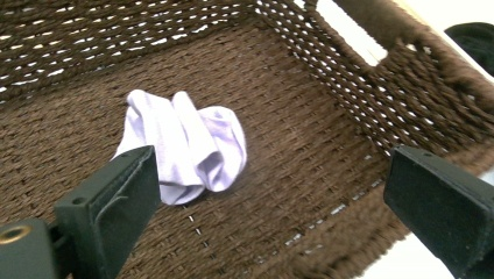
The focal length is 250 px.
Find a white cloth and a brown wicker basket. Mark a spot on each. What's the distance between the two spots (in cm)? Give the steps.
White cloth: at (196, 137), depth ~ 19.7 cm
Brown wicker basket: at (302, 223), depth ~ 21.8 cm
Difference across the image ~ 11.5 cm
Depth difference = 21.8 - 19.7 = 2.1 cm
Distance = sqrt(difference across the image**2 + depth difference**2) = sqrt(11.5**2 + 2.1**2) = 11.7 cm
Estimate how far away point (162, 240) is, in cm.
20.2
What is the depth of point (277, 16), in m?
0.28
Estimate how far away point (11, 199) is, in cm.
20.2
